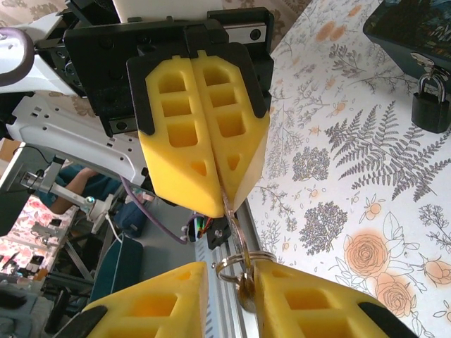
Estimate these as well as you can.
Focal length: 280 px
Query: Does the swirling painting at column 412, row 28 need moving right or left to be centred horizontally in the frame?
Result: left
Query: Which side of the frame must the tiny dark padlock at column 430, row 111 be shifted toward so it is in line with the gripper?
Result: left
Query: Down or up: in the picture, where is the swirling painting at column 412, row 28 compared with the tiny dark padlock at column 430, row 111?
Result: up
